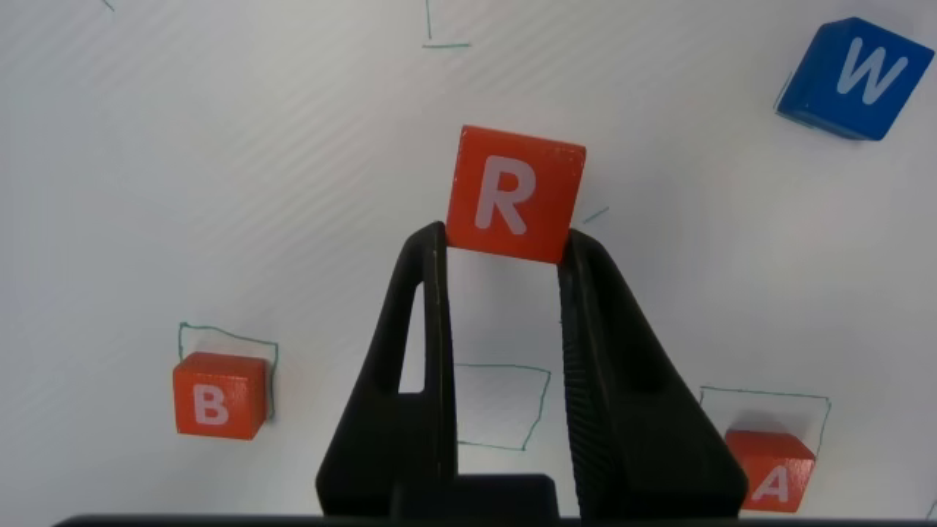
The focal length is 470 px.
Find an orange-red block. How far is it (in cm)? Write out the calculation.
Pixel: (220, 381)
Opposite edges: (216, 435), (222, 355)
Size in the image = sqrt((222 - 216)^2 + (435 - 355)^2) = 80 px
True size: about 3.1 cm
Distance from the camera = focal length * true size / size in the image = 470 * 3.1 / 80 = 18.2 cm
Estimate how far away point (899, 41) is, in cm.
14.3
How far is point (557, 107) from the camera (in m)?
0.16
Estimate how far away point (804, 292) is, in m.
0.18
